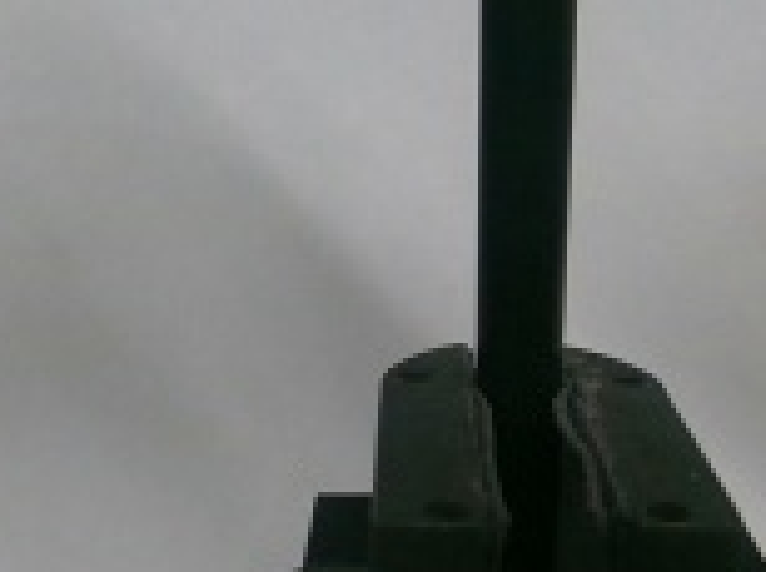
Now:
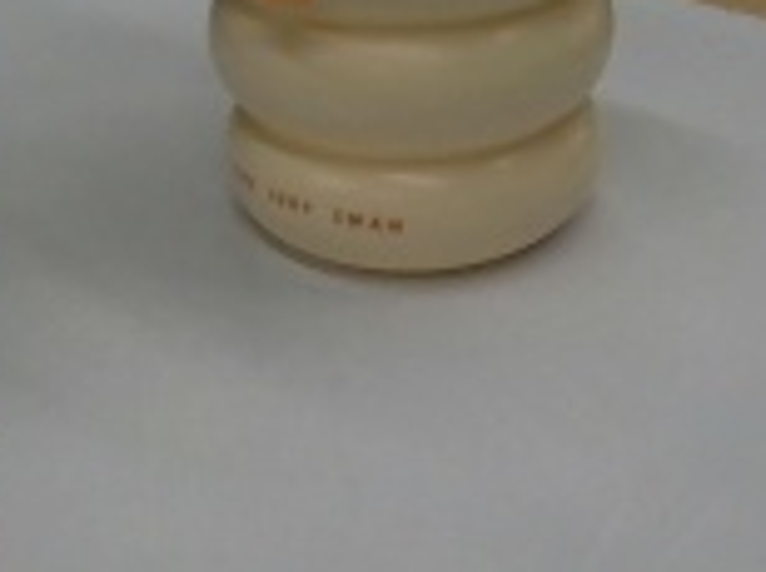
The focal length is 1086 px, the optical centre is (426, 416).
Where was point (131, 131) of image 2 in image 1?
[646, 158]
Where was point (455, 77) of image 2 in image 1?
out of view
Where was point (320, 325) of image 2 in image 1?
out of view
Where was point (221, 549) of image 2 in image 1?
out of view
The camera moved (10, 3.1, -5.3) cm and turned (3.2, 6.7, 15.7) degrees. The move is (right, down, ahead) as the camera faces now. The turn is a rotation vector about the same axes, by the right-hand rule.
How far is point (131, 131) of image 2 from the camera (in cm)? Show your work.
In image 1: (646, 158)
Lens distortion: small
Corrected for the turn = (646, 158) rotated by (-3.2, -6.7, -15.7) degrees = (448, 192)
Shift in x = 448 - 131 = 317 px
Pixels from centre = 448 - 426 = 22 px
Depth = (focal length * move right - pixels from centre * move ahead) / shift = (1086 * 10 - 22 * (-5.3)) / 317 = (10860 - (-116.6)) / 317 = 10976.6 / 317 = 34.6 cm
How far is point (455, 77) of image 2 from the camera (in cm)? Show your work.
In image 1: out of view, so can't triangulate
Depth ~ 24.0 cm
